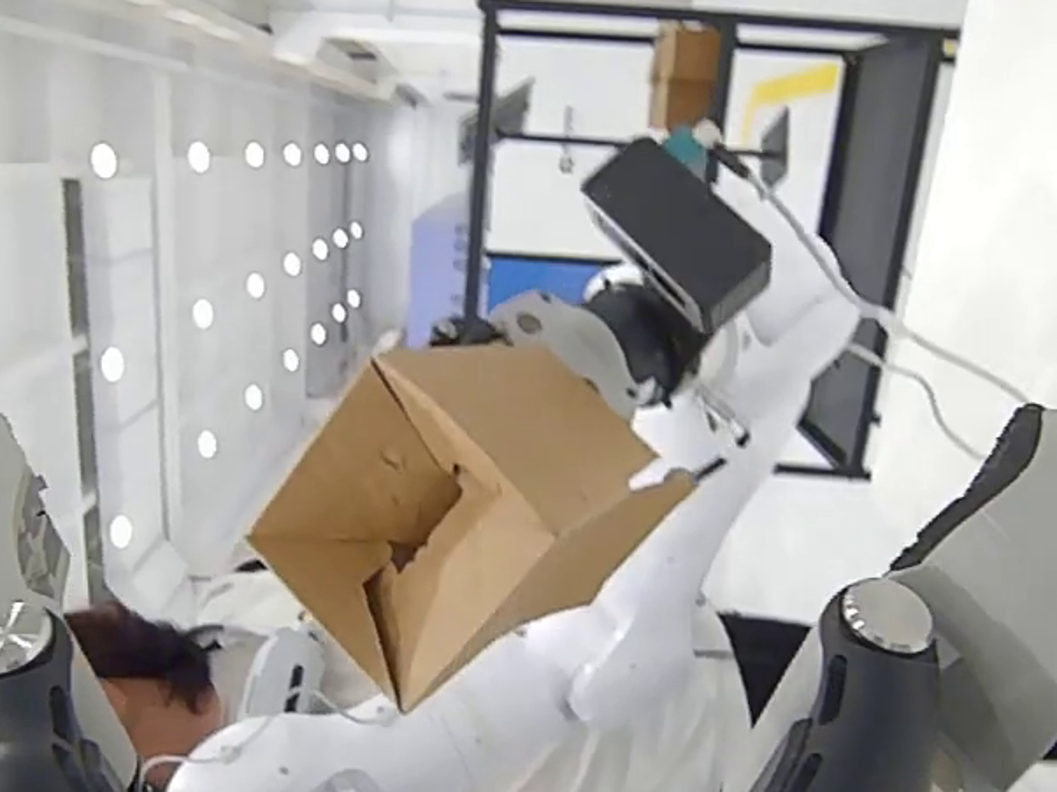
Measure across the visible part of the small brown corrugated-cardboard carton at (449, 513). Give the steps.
Physical size ≈ 13.1 cm
Endpoints: (335, 638), (577, 376)
Size in the image = √((577 − 335)² + (638 − 376)²) = 357 px
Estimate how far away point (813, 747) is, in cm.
7.4
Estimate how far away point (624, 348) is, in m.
0.367
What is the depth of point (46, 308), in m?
4.643
